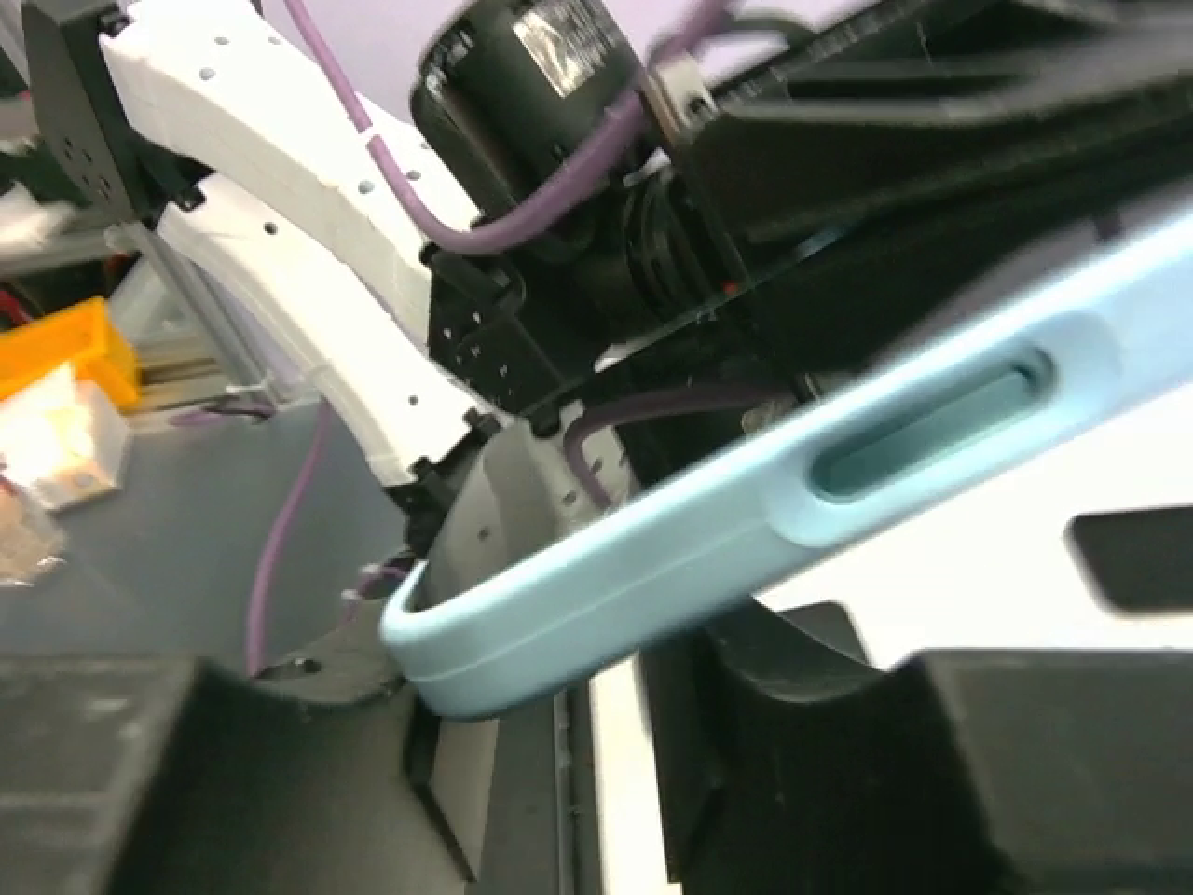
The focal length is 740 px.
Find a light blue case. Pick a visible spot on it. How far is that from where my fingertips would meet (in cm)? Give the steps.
Where the fingertips would meet: pixel (578, 537), depth: about 14.9 cm
Light blue case: pixel (1091, 344), depth: about 5.0 cm
Forward = object depth - fingertip depth = 5.0 - 14.9 = -9.9 cm
Right of the fingertips: about 3.7 cm
Down from the fingertips: about -2.6 cm
Distance = sqrt(forward^2 + right^2 + down^2) = sqrt((-9.9)^2 + 3.7^2 + (-2.6)^2) = 10.9 cm
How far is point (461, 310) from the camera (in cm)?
26.8
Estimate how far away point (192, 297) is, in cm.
66.2
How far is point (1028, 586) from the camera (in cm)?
47.7
